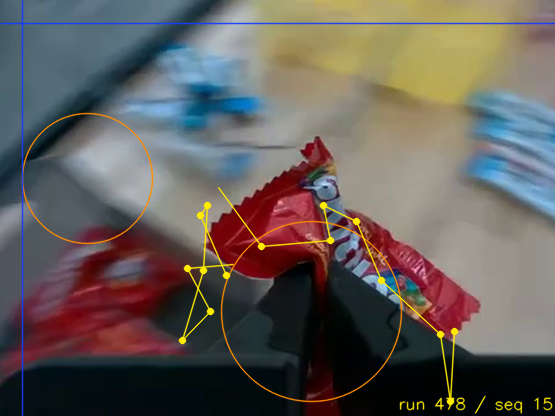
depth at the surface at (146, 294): 26.6 cm
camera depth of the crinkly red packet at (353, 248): 11.5 cm
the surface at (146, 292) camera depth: 26.6 cm
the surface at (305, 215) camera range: 9.8 cm
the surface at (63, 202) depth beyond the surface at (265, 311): 26.5 cm
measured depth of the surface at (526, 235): 29.1 cm
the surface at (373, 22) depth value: 44.7 cm
